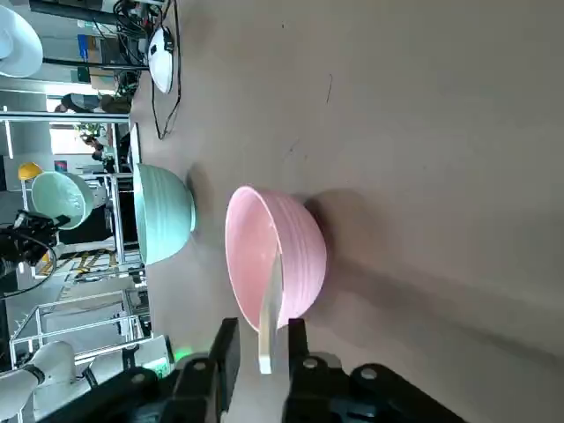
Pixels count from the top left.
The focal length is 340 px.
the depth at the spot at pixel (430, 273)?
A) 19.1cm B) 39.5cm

A

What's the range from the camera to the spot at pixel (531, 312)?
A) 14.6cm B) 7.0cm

A

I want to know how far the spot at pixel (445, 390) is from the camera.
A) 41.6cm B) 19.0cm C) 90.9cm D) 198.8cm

B

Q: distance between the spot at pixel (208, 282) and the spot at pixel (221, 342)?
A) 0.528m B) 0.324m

A

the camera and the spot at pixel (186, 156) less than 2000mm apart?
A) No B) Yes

B

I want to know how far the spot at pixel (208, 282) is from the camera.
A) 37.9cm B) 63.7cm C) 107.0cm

B

